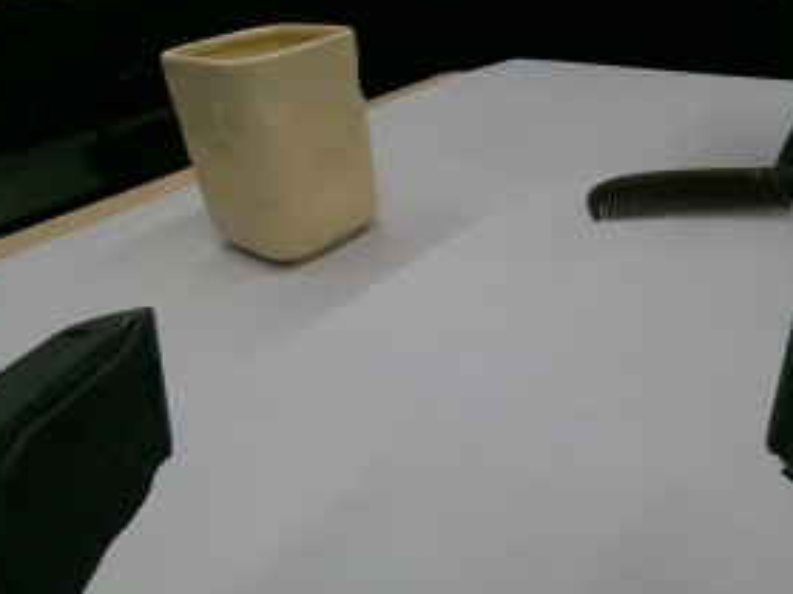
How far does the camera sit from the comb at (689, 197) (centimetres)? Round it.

37 centimetres.

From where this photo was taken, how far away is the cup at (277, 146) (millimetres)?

305 millimetres.

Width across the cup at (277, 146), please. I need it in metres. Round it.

0.10 metres.

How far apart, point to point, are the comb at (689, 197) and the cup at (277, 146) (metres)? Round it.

0.24 metres.

